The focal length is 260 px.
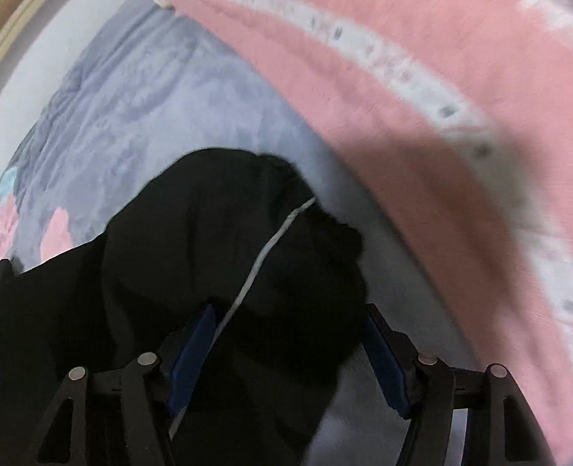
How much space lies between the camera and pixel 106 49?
0.315 metres

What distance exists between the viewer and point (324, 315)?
0.354 feet

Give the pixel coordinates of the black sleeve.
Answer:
[237,254]

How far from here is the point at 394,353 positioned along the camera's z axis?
2.92 inches

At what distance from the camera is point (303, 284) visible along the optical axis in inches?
4.44

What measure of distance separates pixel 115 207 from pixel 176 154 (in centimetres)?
7.9

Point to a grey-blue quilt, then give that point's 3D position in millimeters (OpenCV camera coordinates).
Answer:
[138, 104], at (-157, -138, 225)

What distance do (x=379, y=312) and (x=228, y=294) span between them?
7.0 cm

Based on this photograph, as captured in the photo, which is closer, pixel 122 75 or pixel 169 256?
pixel 169 256

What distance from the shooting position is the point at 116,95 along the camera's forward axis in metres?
0.254

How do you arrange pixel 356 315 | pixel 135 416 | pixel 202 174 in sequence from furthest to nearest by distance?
pixel 202 174 → pixel 356 315 → pixel 135 416

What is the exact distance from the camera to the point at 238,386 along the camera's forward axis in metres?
0.108

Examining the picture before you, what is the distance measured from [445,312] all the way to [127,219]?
185mm

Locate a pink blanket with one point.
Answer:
(458, 104)

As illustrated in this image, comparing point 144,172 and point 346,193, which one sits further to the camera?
point 144,172

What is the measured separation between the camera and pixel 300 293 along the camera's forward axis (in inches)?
4.44

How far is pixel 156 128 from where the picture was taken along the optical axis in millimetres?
202

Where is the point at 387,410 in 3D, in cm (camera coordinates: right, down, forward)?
(4.7, 8.2, 9.6)

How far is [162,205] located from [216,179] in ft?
0.124

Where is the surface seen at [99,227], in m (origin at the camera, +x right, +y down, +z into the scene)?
(-0.177, -0.007, 0.203)
